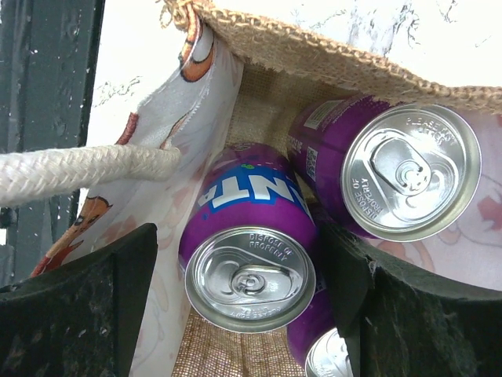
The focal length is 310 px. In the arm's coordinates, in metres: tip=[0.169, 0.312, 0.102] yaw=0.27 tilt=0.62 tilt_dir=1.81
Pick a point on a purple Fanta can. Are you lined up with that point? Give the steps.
Purple Fanta can: pixel (249, 233)
Spot straight below the gripper: (238, 227)
Offset right in the image ~ 0.004 m
Offset up in the image ~ 0.012 m
Image right, in the arm's axes = (cos(yaw), sin(yaw)) = (cos(0.27), sin(0.27)) = (0.964, 0.267)
Image up, in the arm's axes = (-sin(yaw), cos(yaw)) = (-0.267, 0.964)
Move = offset right * image right + offset up * image up = 0.004 * (0.964, 0.267) + 0.012 * (-0.267, 0.964) = (0.001, 0.013) m
Target = tip + move = (0.169, 0.312) + (0.001, 0.013) = (0.170, 0.325) m
Length of the move = sqrt(0.001**2 + 0.013**2) = 0.013 m
Lined up (within 0.02 m)? 0.013 < 0.02, so yes
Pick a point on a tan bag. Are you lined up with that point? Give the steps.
Tan bag: pixel (295, 67)
Spot straight below the gripper: (238, 227)
Offset right in the image ~ 0.017 m
Offset up in the image ~ 0.067 m
Image right, in the arm's axes = (cos(yaw), sin(yaw)) = (cos(0.27), sin(0.27)) = (0.964, 0.267)
Image up, in the arm's axes = (-sin(yaw), cos(yaw)) = (-0.267, 0.964)
Move = offset right * image right + offset up * image up = 0.017 * (0.964, 0.267) + 0.067 * (-0.267, 0.964) = (-0.002, 0.069) m
Target = tip + move = (0.169, 0.312) + (-0.002, 0.069) = (0.167, 0.381) m
Length of the move = sqrt((-0.002)**2 + 0.069**2) = 0.069 m
Lined up (within 0.02 m)? 0.069 >= 0.02, so no
